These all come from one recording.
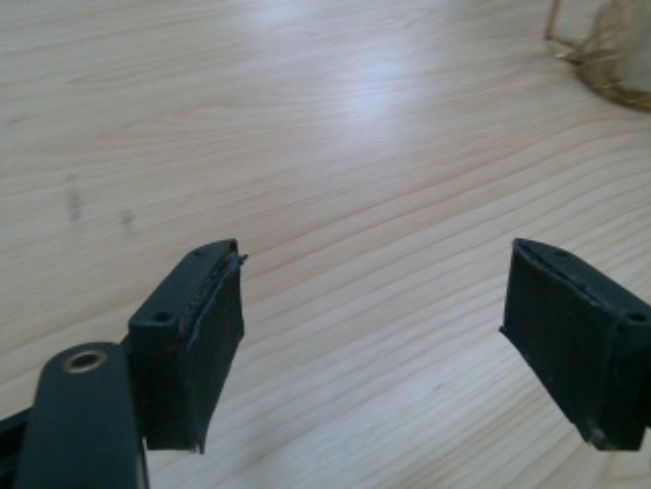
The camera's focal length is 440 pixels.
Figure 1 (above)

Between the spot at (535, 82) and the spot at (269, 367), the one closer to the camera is the spot at (269, 367).
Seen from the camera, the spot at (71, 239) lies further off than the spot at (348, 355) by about 0.03 metres.
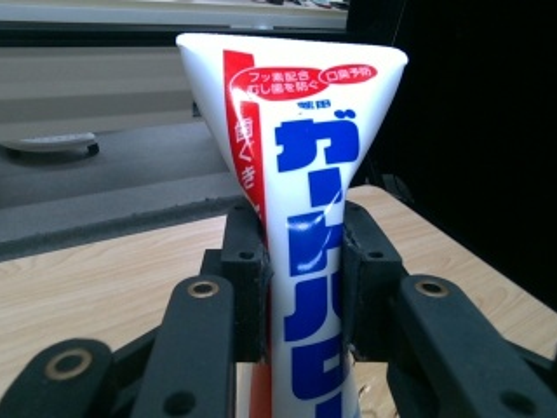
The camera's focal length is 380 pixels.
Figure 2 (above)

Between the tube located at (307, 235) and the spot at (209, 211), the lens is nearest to the tube located at (307, 235).
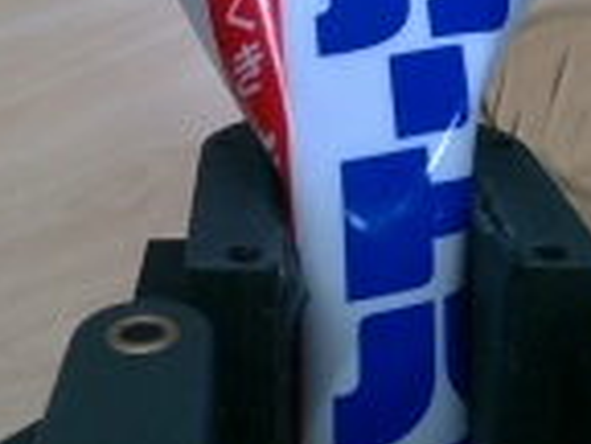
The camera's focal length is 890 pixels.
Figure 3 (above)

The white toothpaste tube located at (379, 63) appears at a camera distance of 0.09 metres.
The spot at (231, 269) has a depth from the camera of 0.08 metres.
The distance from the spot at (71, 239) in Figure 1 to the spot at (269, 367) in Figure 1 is 0.10 metres.
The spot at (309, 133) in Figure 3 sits 0.09 metres from the camera.
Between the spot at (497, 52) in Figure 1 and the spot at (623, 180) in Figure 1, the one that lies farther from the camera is the spot at (497, 52) in Figure 1.
